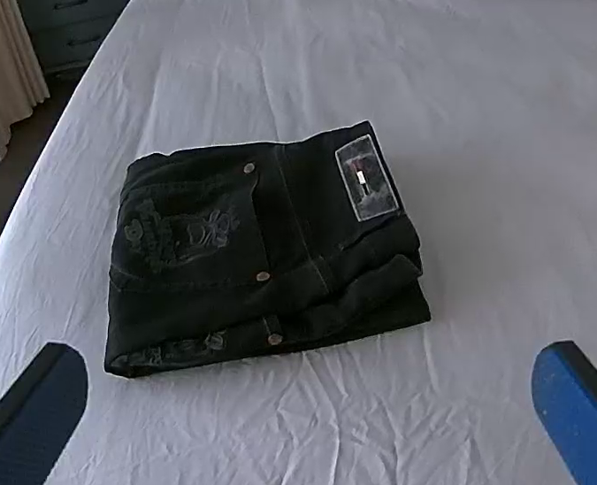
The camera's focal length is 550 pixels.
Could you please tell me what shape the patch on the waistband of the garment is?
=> The patch on the waistband is rectangular.
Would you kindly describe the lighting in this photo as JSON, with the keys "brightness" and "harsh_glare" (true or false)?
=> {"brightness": "dim", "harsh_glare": false}
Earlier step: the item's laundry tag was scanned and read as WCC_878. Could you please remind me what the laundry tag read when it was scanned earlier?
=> The laundry tag was read as WCC_878.
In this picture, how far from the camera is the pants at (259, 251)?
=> around 42.0 cm
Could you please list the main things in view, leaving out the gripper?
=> Folded dark jeans, white bed sheet, drawers, curtain
